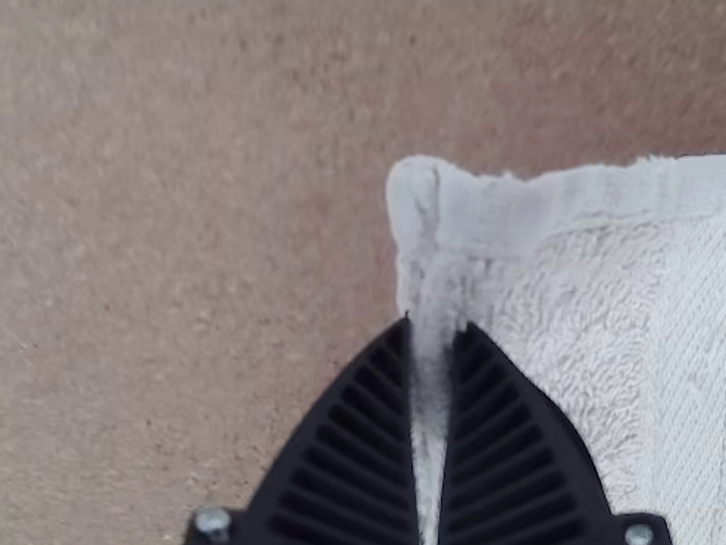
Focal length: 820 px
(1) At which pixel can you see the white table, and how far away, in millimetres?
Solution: not in view
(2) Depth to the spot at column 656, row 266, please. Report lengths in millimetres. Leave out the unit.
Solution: 141
